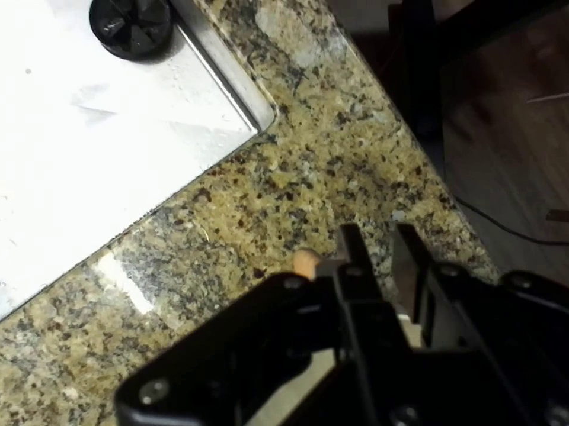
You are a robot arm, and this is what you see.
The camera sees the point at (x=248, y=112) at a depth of 51 centimetres.
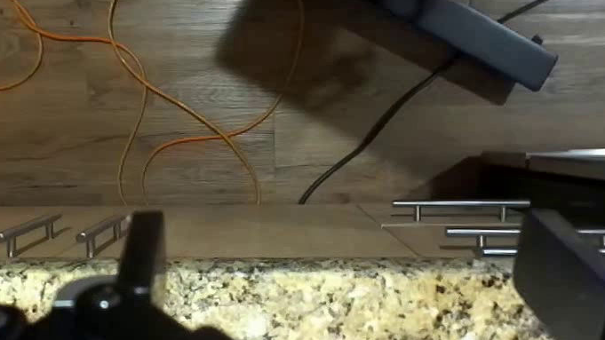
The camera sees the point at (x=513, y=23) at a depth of 137 centimetres.
